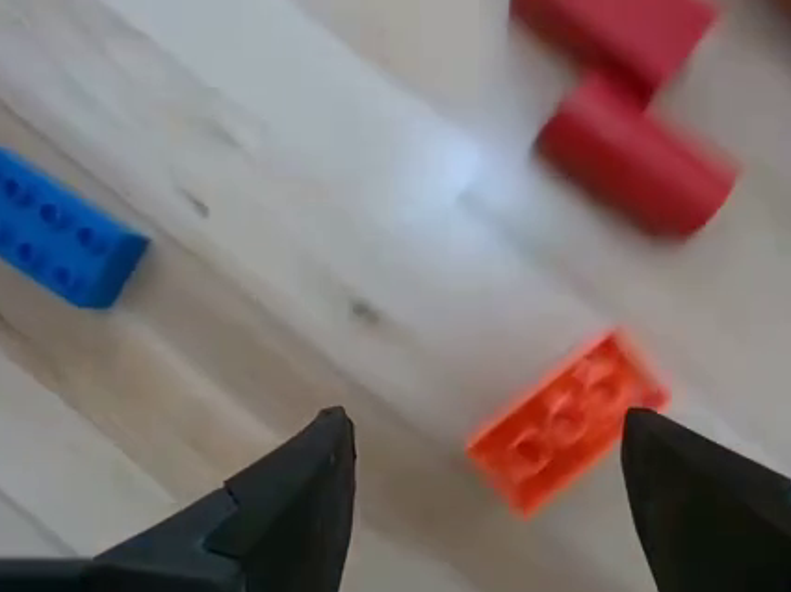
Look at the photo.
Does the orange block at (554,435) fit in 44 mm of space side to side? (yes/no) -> yes
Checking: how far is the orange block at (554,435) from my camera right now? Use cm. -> The z-distance from the camera to the orange block at (554,435) is 19.6 cm.
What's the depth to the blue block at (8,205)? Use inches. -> From the lens, the blue block at (8,205) is about 8.3 in away.
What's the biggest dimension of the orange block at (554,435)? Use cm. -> At its longest, the orange block at (554,435) measures roughly 6.2 cm.
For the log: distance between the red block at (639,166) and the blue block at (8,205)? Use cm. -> The direct distance between the red block at (639,166) and the blue block at (8,205) works out to 21.7 cm.
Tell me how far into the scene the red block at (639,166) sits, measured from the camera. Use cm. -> The depth of the red block at (639,166) is 19.0 cm.
